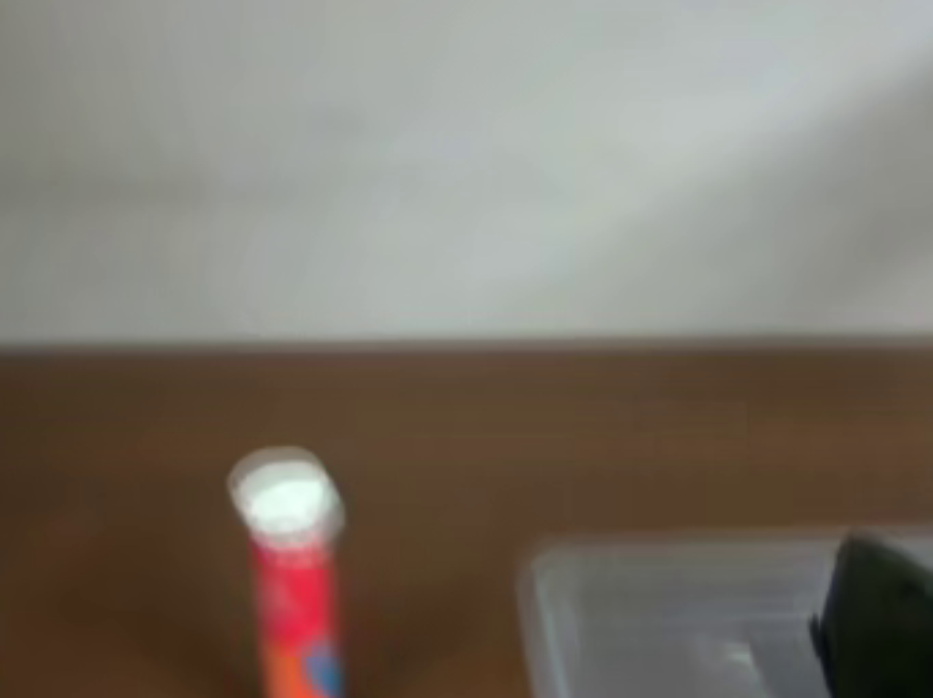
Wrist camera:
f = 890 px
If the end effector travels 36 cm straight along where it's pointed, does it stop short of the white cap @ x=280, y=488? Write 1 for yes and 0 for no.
0
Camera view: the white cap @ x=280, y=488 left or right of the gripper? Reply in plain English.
Horizontally, the white cap @ x=280, y=488 is offset from the gripper to the left.
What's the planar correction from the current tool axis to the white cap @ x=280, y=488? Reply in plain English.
The in-plane displacement from the gripper axis to the white cap @ x=280, y=488 amounts to 4.5 cm left and 14.3 cm down.
